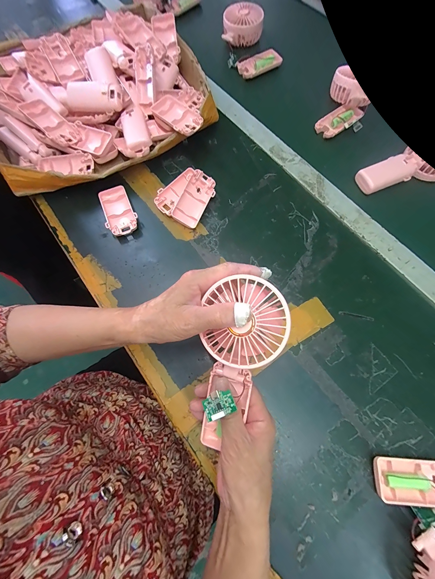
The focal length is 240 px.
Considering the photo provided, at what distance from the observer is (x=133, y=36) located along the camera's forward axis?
45.1 centimetres

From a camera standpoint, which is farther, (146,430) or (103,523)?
(146,430)

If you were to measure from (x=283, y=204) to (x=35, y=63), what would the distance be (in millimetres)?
547

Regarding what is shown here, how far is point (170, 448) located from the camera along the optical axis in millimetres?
333

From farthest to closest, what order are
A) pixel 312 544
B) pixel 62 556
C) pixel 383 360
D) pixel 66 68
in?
pixel 66 68 → pixel 383 360 → pixel 312 544 → pixel 62 556

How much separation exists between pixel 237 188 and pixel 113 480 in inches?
17.13

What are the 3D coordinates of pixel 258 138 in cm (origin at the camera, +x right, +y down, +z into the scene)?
(8.0, -29.5, 46.6)

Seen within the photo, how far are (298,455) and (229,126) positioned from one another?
559mm

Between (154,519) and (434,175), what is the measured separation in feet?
2.075

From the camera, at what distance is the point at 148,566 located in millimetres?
186

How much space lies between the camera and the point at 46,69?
466mm

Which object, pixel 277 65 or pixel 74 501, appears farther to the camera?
pixel 277 65

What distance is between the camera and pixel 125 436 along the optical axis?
28.2 cm

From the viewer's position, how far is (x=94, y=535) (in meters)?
0.178

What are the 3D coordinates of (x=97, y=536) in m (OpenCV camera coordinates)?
(-0.090, 0.187, 0.180)

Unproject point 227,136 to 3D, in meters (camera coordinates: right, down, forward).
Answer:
(0.020, -0.299, 0.466)

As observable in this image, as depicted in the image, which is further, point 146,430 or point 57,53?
point 57,53

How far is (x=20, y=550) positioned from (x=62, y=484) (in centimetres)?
3.9

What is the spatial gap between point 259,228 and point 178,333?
0.259 m

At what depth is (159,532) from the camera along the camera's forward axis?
21.5 cm

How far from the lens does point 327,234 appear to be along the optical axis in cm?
39.8

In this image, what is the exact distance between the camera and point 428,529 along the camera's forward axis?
259 millimetres

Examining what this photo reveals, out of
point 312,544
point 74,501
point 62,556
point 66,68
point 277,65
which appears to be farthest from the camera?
point 277,65
